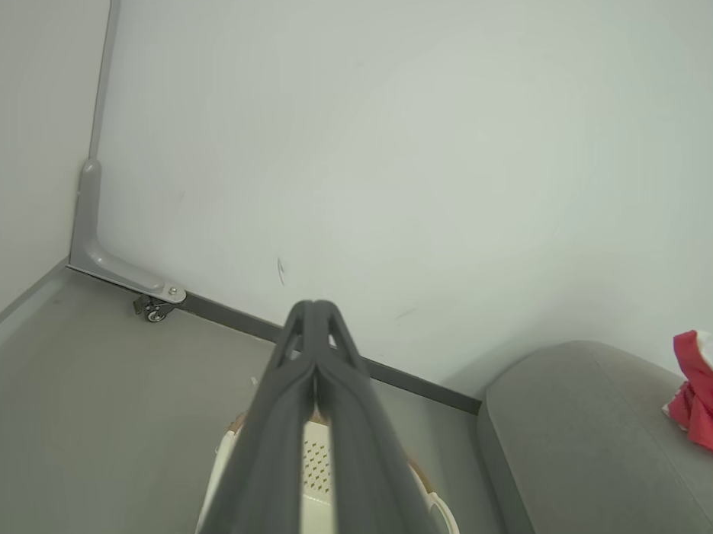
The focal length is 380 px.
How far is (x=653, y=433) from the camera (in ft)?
1.747

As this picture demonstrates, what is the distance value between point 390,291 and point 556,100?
0.393m

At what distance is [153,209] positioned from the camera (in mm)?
595

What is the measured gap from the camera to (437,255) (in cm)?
67.2

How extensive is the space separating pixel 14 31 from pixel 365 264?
544mm

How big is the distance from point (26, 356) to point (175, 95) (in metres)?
0.437

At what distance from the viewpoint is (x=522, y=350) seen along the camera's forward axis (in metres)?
0.803

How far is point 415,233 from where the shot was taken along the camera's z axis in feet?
2.120

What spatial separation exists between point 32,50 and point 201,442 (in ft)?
1.730

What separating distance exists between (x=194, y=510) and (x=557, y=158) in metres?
0.711

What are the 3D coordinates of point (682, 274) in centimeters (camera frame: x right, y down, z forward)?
(58.3, 1.4, 70.4)

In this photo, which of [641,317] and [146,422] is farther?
[641,317]

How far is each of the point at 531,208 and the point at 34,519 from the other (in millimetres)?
784

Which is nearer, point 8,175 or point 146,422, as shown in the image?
point 8,175

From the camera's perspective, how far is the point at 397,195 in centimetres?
60.7

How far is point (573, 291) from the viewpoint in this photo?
28.39 inches

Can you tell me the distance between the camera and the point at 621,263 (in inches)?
27.14

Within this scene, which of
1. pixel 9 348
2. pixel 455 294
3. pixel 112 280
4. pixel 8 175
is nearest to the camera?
pixel 8 175

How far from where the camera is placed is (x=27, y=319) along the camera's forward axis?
531mm

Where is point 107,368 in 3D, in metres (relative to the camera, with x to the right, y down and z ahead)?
(-0.385, 0.159, 0.544)

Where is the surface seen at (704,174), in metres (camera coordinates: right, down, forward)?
(0.540, -0.145, 0.602)

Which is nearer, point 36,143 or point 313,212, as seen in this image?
point 36,143

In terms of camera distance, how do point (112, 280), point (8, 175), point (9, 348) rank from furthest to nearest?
point (112, 280)
point (9, 348)
point (8, 175)
